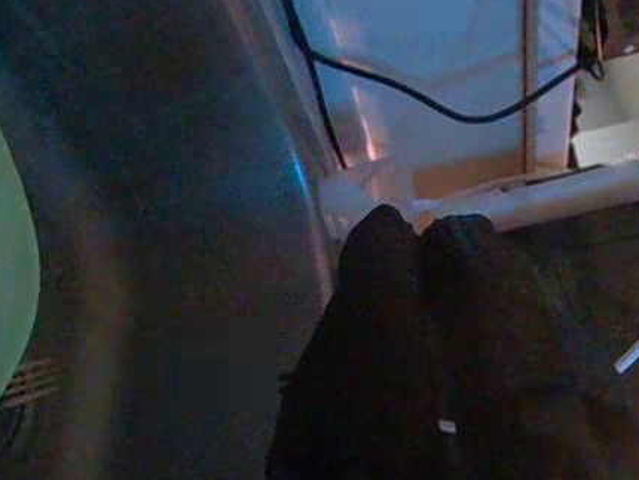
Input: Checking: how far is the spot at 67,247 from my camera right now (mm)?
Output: around 442 millimeters
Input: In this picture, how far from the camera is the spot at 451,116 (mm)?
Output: around 495 millimeters
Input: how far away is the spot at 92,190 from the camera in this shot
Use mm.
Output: around 442 millimeters
